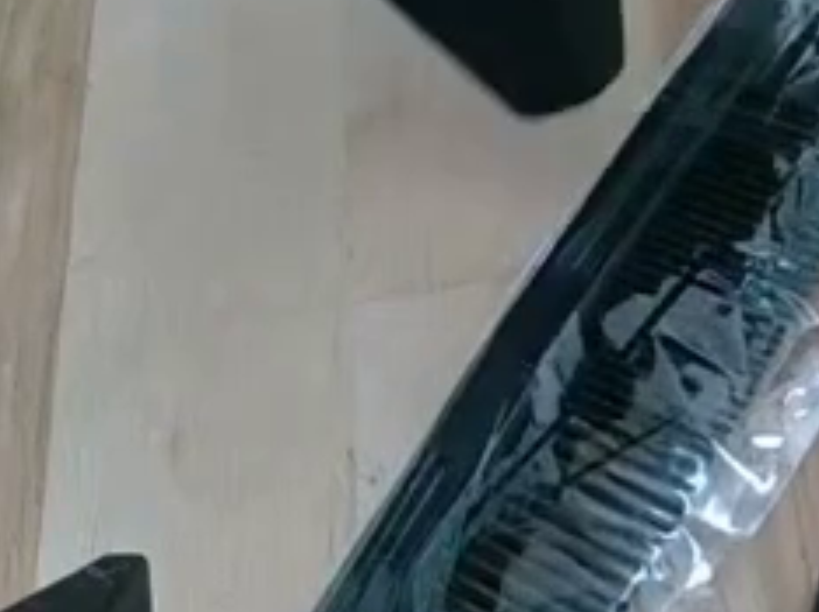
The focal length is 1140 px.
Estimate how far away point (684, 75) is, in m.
0.14
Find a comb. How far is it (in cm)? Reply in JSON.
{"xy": [610, 459], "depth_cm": 12.5}
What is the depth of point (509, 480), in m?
0.13
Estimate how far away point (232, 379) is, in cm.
14.8
